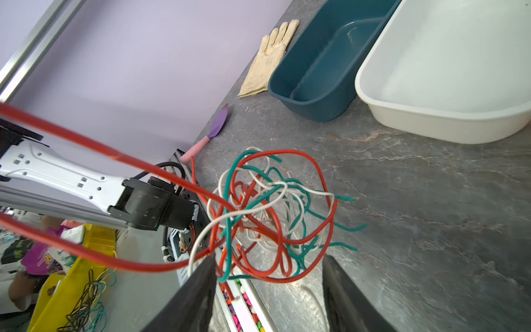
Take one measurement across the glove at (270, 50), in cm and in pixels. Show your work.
True span ≈ 25.0 cm
Edge pixels: (250, 95), (284, 22)
Span in the image = √((284 - 250)² + (95 - 22)²) = 81 px
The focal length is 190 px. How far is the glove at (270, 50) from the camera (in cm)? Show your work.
Depth = focal length · true span / span in the image = 190 · 25.0 / 81 = 58.6 cm
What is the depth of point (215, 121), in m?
0.582
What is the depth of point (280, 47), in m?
0.528
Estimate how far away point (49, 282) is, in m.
0.639
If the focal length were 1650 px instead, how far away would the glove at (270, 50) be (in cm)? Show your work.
Depth = focal length · true span / span in the image = 1650 · 25.0 / 81 = 509.3 cm
